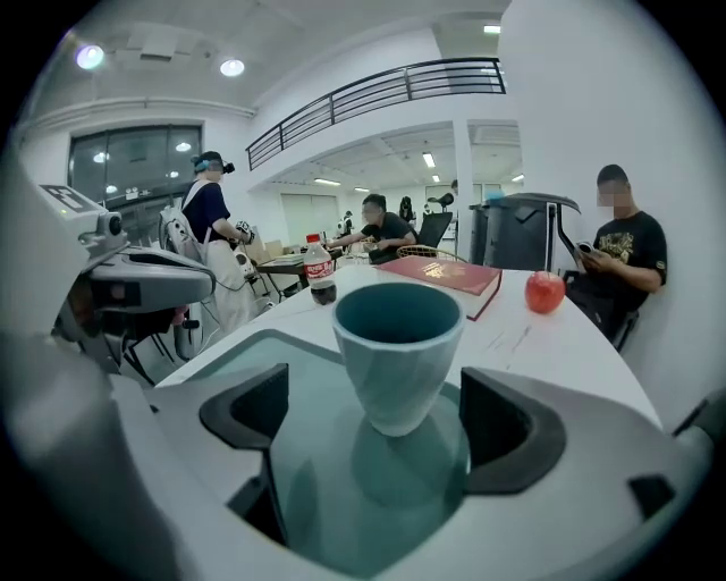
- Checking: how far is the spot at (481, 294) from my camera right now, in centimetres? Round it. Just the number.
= 26
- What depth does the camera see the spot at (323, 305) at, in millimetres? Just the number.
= 385
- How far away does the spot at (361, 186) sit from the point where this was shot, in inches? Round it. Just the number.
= 232
